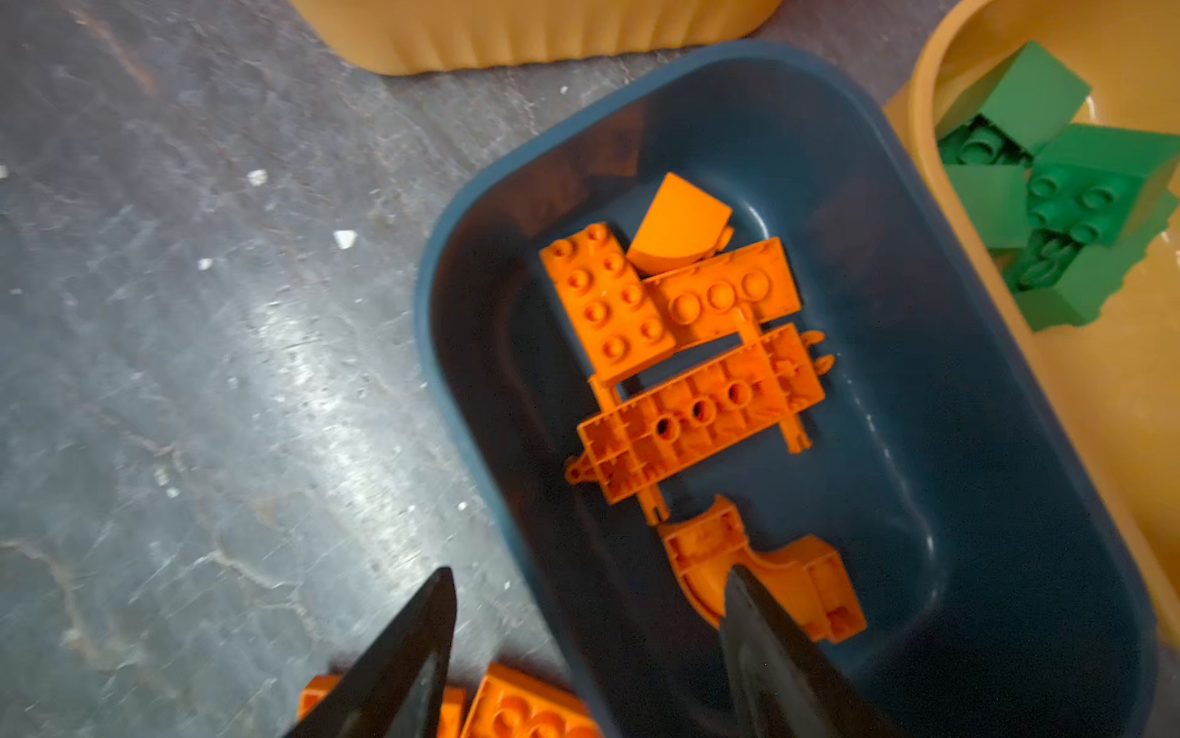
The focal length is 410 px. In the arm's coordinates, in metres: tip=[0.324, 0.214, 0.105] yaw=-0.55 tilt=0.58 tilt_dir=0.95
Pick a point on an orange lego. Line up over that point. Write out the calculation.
Orange lego: pixel (624, 336)
Going straight down, the gripper lands at: (575, 511)
Error right in the image ≈ 0.018 m
Error up in the image ≈ 0.067 m
Image right, in the arm's axes = (cos(yaw), sin(yaw)) = (cos(-0.55), sin(-0.55)) = (0.853, -0.523)
Image up, in the arm's axes = (-sin(yaw), cos(yaw)) = (0.523, 0.853)
Move = error right × image right + error up × image up = 0.018 × (0.853, -0.523) + 0.067 × (0.523, 0.853) = (0.050, 0.048) m
New position = tip + move = (0.324, 0.214) + (0.050, 0.048) = (0.374, 0.262) m
Distance to move = √(0.050² + 0.048²) = 0.069 m
Already lined up (within 0.02 m)? 0.069 ≥ 0.02, so no
